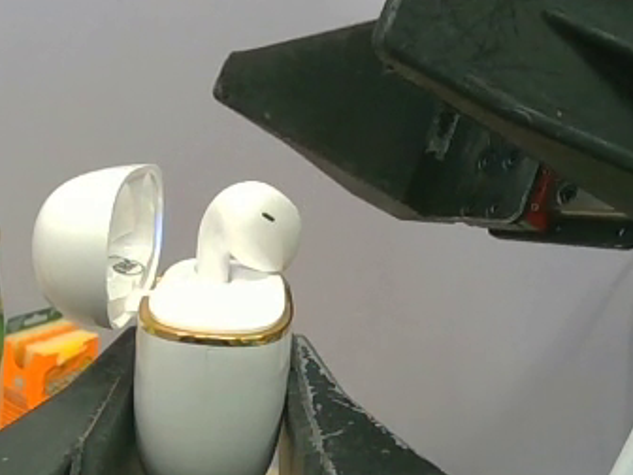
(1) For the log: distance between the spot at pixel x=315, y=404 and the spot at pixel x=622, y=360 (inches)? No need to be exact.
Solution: ~26 inches.
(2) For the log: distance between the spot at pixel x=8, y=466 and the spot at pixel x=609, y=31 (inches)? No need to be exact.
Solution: ~5 inches.
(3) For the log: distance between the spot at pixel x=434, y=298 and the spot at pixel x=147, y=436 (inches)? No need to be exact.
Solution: ~25 inches.
